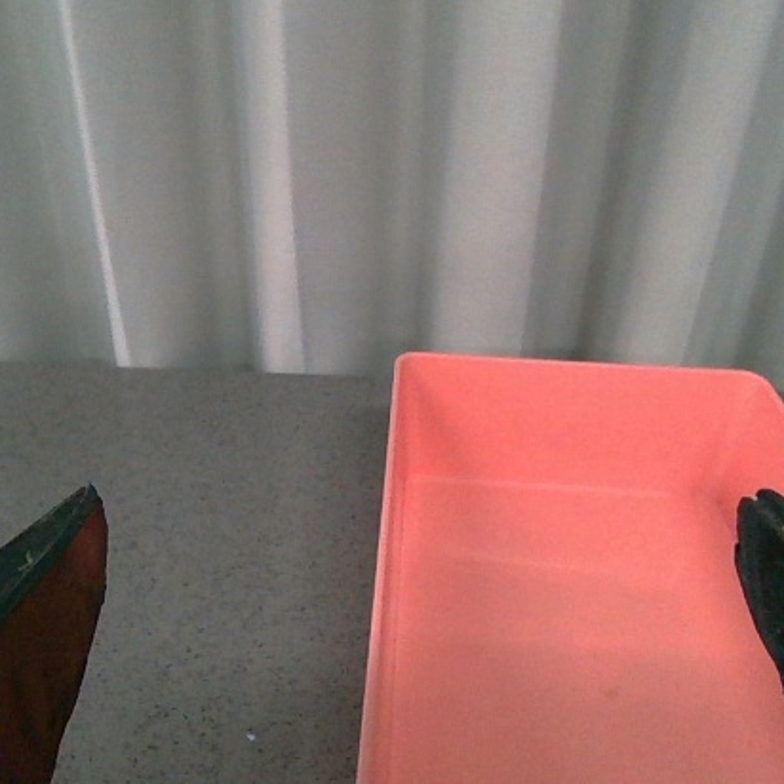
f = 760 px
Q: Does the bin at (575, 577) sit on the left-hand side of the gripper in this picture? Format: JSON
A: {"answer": false}
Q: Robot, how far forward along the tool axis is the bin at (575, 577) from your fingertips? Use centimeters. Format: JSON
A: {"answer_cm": 26.3}
